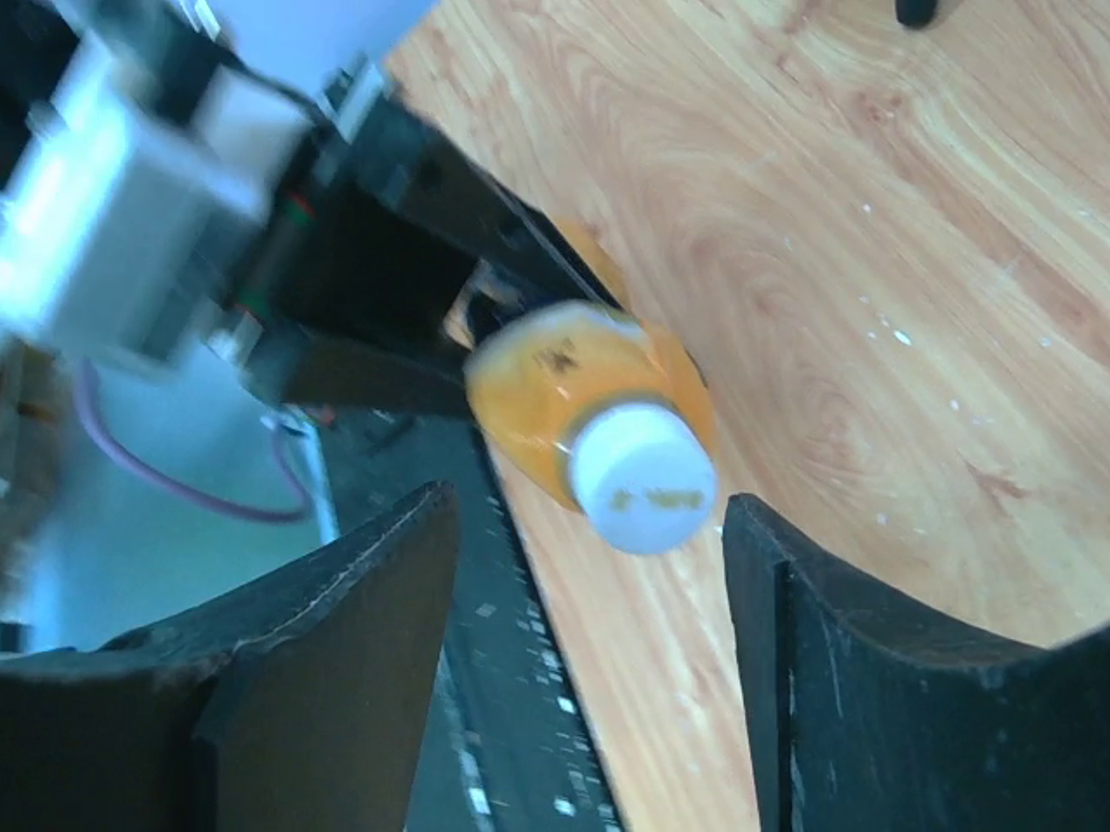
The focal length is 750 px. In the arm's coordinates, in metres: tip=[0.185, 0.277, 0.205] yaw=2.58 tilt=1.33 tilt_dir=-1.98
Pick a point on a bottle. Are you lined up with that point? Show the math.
Bottle: pixel (586, 389)
Going straight down, the gripper lands at: (629, 518)
Gap right in the picture ≈ -0.010 m
Gap up in the picture ≈ 0.033 m
Picture right, in the arm's axes = (cos(yaw), sin(yaw)) = (cos(2.58), sin(2.58)) = (-0.846, 0.533)
Picture up, in the arm's axes = (-sin(yaw), cos(yaw)) = (-0.533, -0.846)
Move = gap right × picture right + gap up × picture up = -0.010 × (-0.846, 0.533) + 0.033 × (-0.533, -0.846) = (-0.009, -0.033) m
Target = tip + move = (0.185, 0.277) + (-0.009, -0.033) = (0.176, 0.244) m
Length of the move = √((-0.009)² + (-0.033)²) = 0.034 m
Lined up (within 0.02 m)? 0.034 ≥ 0.02, so no
